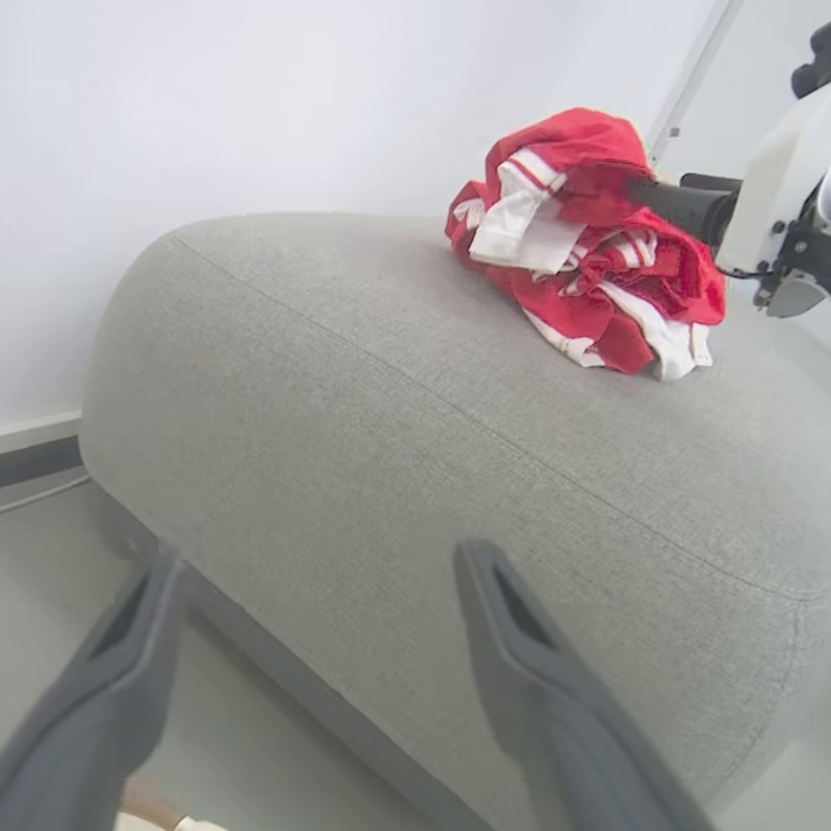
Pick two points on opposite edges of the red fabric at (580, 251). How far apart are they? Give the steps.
True size ≈ 17.1 cm
Edge pixels: (510, 135), (648, 362)
Apparent size = √((648 - 510)² + (362 - 135)²) = 266 px
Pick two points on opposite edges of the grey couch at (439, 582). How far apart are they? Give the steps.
True size ≈ 32.4 cm
Edge pixels: (384, 777), (516, 311)
Apparent size = √((516 - 384)² + (777 - 311)²) = 484 px
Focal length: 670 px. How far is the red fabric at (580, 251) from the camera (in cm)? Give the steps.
Distance = focal length · true size / apparent size = 670 · 17.1 / 266 = 43.1 cm
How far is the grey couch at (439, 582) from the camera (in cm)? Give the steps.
Distance = focal length · true size / apparent size = 670 · 32.4 / 484 = 44.9 cm
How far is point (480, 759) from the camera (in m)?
0.397
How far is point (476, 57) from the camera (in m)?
0.905
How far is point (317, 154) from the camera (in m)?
0.818
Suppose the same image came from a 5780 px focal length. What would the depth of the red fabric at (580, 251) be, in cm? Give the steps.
Distance = focal length · true size / apparent size = 5780 · 17.1 / 266 = 371.6 cm
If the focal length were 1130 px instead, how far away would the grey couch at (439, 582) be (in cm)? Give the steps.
Distance = focal length · true size / apparent size = 1130 · 32.4 / 484 = 75.6 cm
